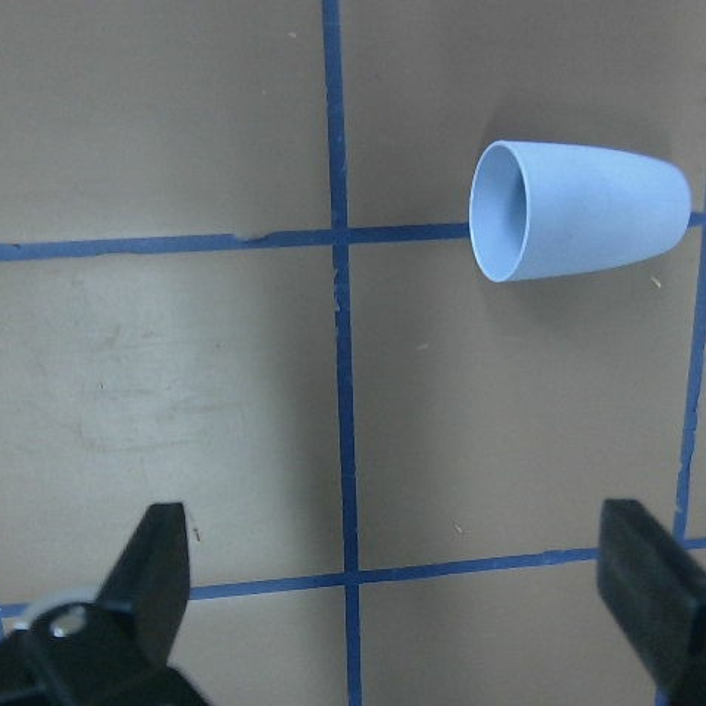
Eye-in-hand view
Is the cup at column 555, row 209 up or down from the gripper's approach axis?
up
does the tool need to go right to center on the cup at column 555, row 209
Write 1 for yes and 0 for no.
1
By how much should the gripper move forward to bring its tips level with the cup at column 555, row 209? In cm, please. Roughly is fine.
21 centimetres
